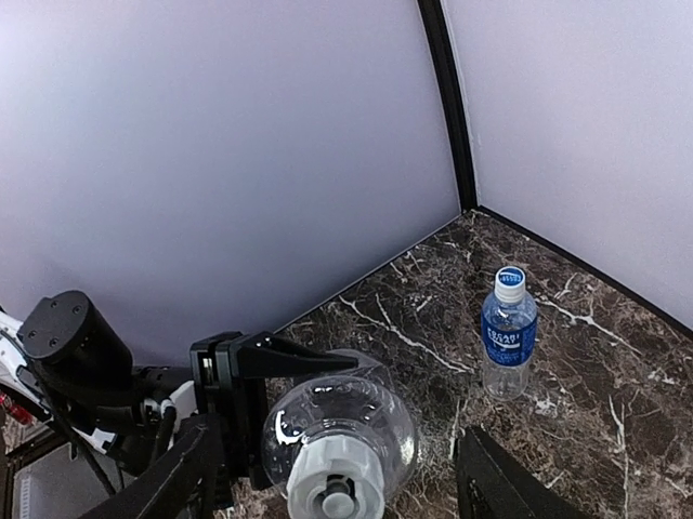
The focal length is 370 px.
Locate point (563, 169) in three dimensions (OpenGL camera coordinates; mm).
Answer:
(373, 149, -517)

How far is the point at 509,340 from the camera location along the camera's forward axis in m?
0.345

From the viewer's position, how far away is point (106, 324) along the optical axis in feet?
0.679

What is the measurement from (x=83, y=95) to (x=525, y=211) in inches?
30.59

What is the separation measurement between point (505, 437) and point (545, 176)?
1.417 ft

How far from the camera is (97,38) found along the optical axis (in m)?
0.369

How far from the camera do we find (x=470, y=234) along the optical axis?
0.702 m

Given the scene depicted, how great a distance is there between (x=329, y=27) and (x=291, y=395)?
55.6cm

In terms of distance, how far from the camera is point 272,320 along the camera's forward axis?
0.710 m

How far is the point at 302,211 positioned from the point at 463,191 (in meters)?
0.374

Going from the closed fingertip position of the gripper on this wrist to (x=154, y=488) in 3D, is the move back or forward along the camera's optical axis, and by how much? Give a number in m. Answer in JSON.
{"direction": "back", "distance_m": 0.034}

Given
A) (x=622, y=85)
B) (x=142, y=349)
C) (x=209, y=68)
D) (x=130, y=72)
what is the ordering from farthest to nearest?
(x=142, y=349), (x=209, y=68), (x=130, y=72), (x=622, y=85)

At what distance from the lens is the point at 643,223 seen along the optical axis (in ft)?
1.357

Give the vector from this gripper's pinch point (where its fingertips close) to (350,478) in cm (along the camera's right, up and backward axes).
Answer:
(0.4, -1.7, -0.9)

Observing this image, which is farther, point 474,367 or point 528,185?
point 528,185

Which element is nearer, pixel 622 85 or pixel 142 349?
pixel 622 85

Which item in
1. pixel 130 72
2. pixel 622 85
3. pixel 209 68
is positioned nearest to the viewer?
pixel 622 85

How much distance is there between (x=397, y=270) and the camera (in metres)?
0.692

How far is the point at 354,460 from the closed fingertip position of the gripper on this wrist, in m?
0.020

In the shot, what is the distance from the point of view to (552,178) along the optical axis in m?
0.550

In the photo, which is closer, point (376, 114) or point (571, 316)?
point (571, 316)

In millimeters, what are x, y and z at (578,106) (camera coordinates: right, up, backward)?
(352, 222, -426)

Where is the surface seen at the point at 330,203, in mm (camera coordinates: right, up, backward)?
(-9, 100, -657)

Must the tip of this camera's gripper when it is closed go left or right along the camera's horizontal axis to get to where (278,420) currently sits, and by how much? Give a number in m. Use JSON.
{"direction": "left", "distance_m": 0.026}

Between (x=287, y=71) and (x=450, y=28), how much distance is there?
311mm

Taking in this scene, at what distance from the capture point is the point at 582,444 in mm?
346

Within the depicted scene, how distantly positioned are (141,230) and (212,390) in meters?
0.408
